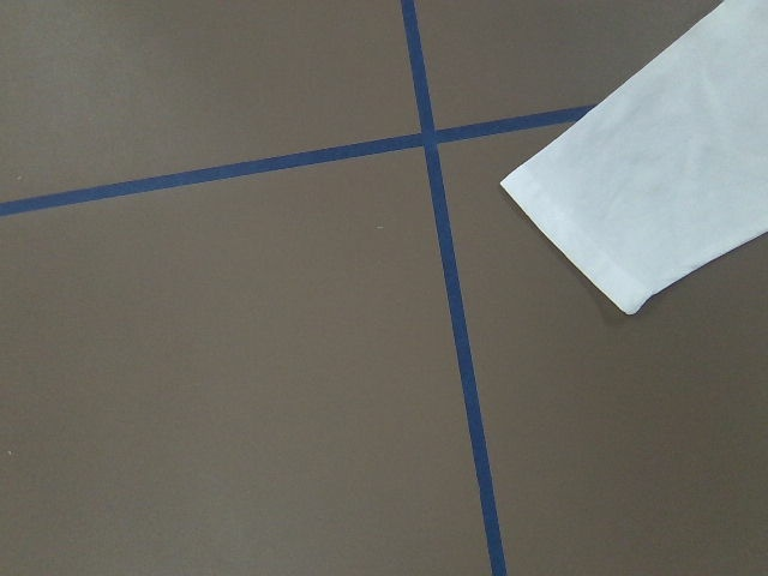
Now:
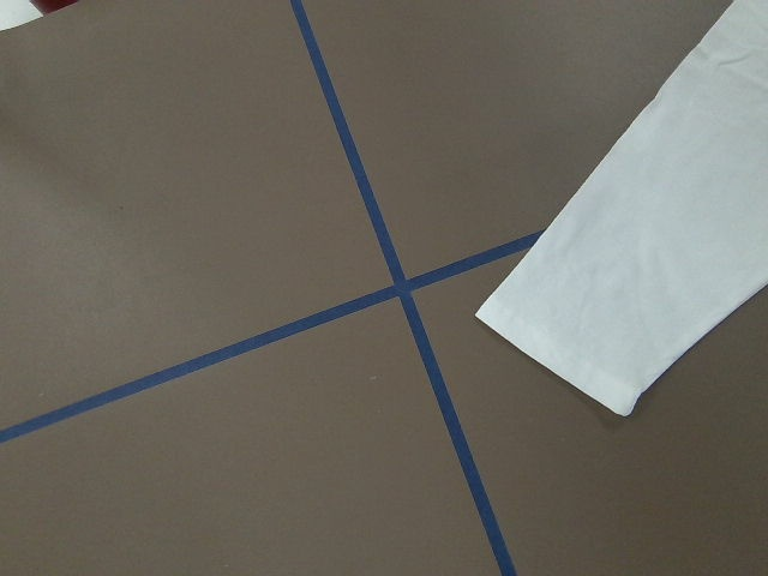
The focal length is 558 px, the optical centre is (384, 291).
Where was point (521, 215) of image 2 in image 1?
[574, 83]
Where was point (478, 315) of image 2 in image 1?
[503, 183]
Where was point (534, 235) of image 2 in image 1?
[583, 109]
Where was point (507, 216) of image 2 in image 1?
[558, 82]
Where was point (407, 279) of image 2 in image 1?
[436, 129]
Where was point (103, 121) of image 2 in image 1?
out of view
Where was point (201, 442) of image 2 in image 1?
[187, 259]
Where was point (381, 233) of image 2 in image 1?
[417, 72]
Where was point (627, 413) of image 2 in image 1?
[631, 312]
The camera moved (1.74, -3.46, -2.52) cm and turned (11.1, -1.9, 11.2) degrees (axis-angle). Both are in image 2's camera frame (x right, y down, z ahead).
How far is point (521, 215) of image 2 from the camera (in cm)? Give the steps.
In image 1: (574, 83)
Lens distortion: small
Corrected for the turn = (574, 83) rotated by (-11.1, 1.9, -11.2) degrees = (551, 165)
Shift in y = 165 - 215 = -50 px
Pixels from centre = 165 - 291 = -126 px
Depth = (focal length * move down - pixels from centre * move ahead) / shift = (558 * (-3.46) - (-126) * (-2.52)) / (-50) = (-1930.68 - 317.52) / (-50) = -2248.2 / (-50) = 45.0 cm
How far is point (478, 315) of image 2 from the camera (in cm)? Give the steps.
In image 1: (503, 183)
Lens distortion: small
Corrected for the turn = (503, 183) rotated by (-11.1, 1.9, -11.2) degrees = (507, 269)
Shift in y = 269 - 315 = -46 px
Pixels from centre = 269 - 291 = -22 px
Depth = (focal length * move down - pixels from centre * move ahead) / shift = (558 * (-3.46) - (-22) * (-2.52)) / (-46) = (-1930.68 - 55.44) / (-46) = -1986.12 / (-46) = 43.2 cm
